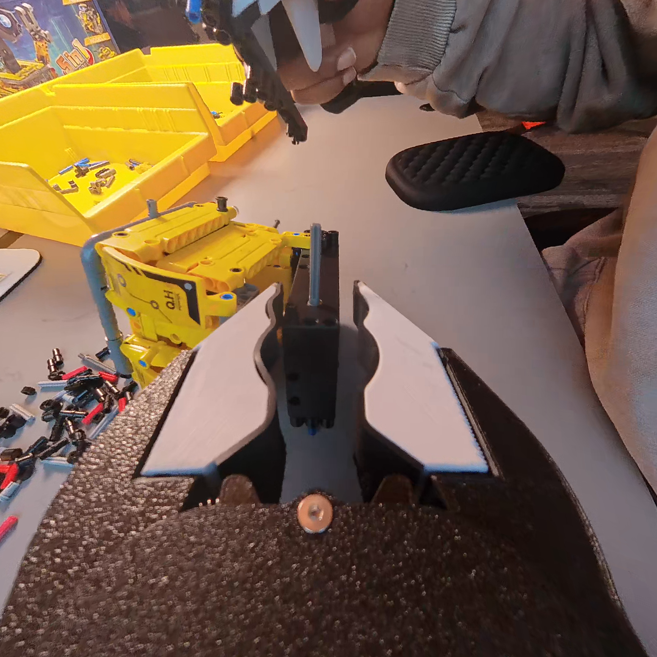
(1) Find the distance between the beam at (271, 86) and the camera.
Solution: 15.5 cm
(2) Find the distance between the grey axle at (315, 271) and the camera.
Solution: 13.4 cm
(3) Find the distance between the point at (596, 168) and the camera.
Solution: 158.5 cm
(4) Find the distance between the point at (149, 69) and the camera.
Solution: 56.1 cm
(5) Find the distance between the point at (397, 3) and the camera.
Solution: 21.3 cm
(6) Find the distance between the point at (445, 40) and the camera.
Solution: 23.9 cm
